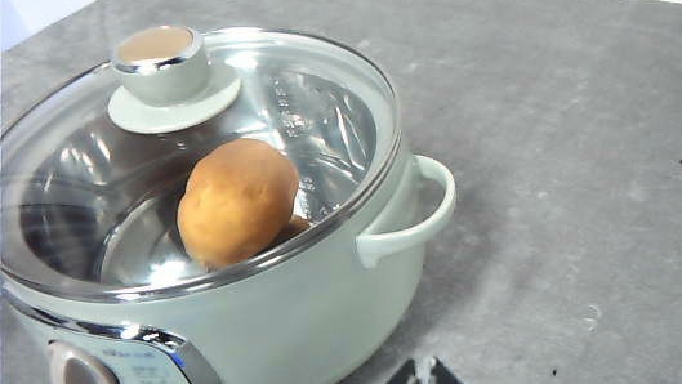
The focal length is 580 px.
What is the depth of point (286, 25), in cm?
72.4
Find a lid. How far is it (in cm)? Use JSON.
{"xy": [93, 188], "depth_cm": 38.7}
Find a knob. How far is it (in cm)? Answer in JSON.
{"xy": [79, 373], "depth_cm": 28.6}
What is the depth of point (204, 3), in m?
0.788
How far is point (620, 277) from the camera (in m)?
0.414
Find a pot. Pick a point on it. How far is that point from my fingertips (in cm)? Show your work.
Where the fingertips would meet: at (422, 373), depth ≈ 13.4 cm
Pot: at (147, 333), depth ≈ 27.2 cm
Forward = object depth - fingertip depth = 27.2 - 13.4 = 13.8 cm
Right of the fingertips ≈ -12.8 cm
Down from the fingertips ≈ 0.8 cm
Total distance = √(forward² + right² + down²) = √(13.8² + (-12.8)² + 0.8²) = 18.8 cm
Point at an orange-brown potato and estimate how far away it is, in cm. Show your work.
Position in the image: (241, 188)
Opposite edges: (187, 249), (282, 154)
Apparent size = √((282 - 187)² + (249 - 154)²) = 134 px
True size ≈ 8.6 cm
Depth = focal length · true size / apparent size = 580 · 8.6 / 134 = 37.2 cm
